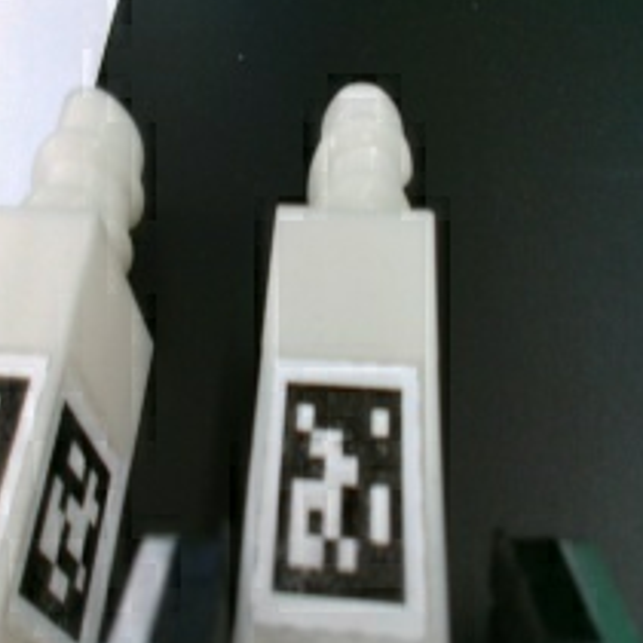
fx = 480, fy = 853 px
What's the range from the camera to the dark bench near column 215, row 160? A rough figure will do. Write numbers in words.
one hundred forty-one millimetres

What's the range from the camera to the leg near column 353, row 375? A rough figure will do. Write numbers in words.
eighty millimetres

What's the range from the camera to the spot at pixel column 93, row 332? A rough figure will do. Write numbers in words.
ninety-five millimetres

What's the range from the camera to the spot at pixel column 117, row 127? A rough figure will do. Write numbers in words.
one hundred seventeen millimetres

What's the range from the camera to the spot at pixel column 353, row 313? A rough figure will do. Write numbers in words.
eighty-three millimetres

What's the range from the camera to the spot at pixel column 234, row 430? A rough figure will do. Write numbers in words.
one hundred fourteen millimetres

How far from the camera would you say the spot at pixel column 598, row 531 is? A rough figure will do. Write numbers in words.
one hundred one millimetres

